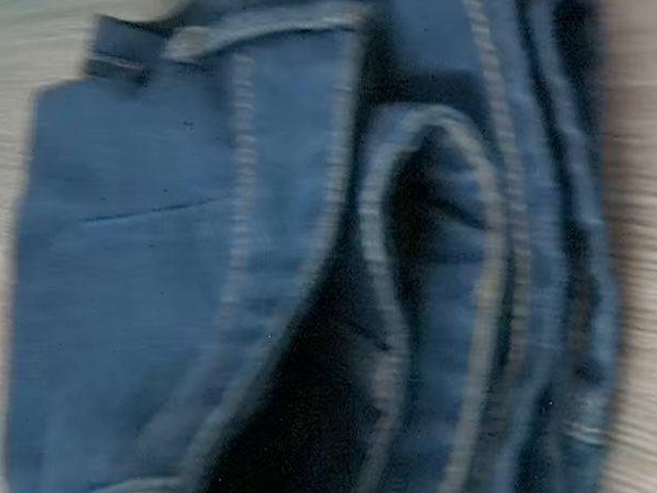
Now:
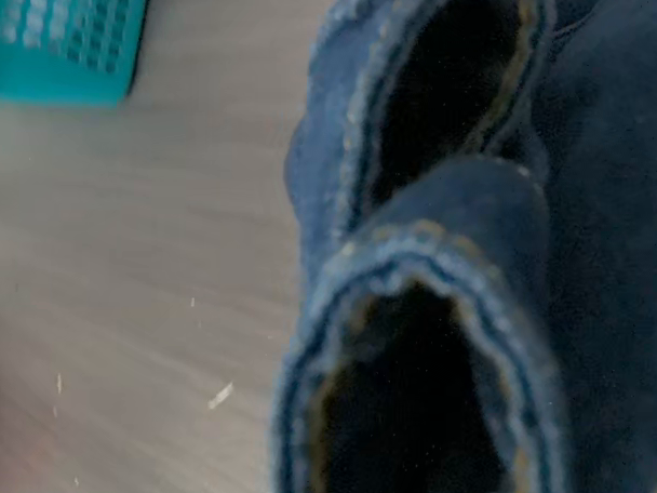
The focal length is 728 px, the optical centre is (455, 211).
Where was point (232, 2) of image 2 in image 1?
out of view
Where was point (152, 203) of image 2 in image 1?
[79, 16]
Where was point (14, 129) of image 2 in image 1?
out of view
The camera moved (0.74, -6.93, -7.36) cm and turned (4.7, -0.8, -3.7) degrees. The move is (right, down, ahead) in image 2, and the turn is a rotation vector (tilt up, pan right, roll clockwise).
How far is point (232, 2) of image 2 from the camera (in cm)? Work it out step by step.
Same point in image 1: out of view, so can't triangulate
Depth ≈ 42.7 cm
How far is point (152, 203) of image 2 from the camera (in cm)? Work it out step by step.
Same point in image 1: (79, 16)
Lens distortion: small, but non-square pixels can throw off triangulation
Depth ≈ 45.2 cm
